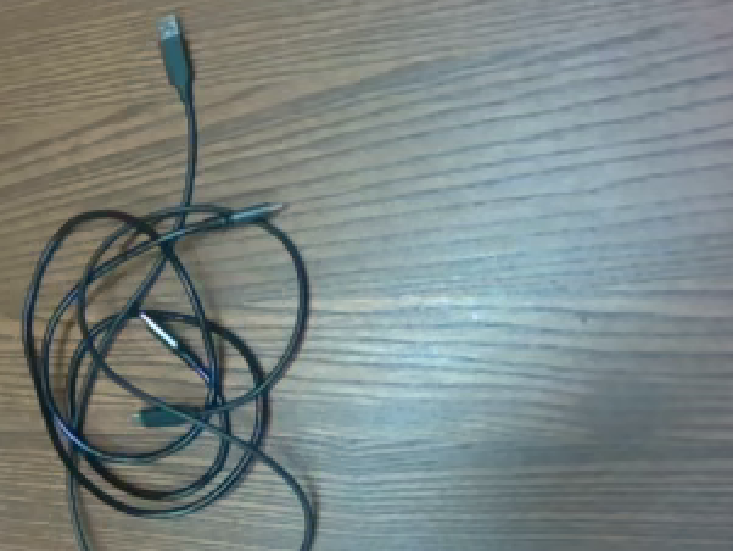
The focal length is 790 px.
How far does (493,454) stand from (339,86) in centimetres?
20.3

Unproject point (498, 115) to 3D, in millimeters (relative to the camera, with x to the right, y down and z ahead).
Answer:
(61, -77, 413)

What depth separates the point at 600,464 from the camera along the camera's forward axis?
15.42 inches

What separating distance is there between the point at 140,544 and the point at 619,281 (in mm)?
287

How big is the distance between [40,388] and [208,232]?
0.14 meters

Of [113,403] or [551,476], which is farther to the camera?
[113,403]

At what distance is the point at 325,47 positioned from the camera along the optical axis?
0.43 meters

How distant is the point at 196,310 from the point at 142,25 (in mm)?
172

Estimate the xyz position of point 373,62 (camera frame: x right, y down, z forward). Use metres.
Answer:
(0.002, -0.110, 0.427)

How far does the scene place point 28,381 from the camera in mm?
451

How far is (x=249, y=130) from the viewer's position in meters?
0.44

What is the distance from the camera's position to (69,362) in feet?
1.46

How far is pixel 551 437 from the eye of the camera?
0.40 meters

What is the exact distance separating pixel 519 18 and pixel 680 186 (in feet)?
0.36

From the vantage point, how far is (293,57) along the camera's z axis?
0.44 meters

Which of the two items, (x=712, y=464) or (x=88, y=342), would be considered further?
(x=88, y=342)

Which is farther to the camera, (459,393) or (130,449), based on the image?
(130,449)

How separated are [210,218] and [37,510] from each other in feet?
0.68

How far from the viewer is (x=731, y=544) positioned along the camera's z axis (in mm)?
380

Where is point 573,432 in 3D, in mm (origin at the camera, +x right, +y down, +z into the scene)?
(95, 75, 395)

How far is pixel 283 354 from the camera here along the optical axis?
1.377 ft
